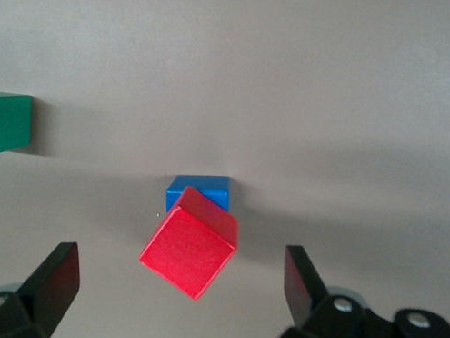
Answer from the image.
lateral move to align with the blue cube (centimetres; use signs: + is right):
0.5
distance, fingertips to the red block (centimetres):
7.4
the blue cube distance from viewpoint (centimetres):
28.4
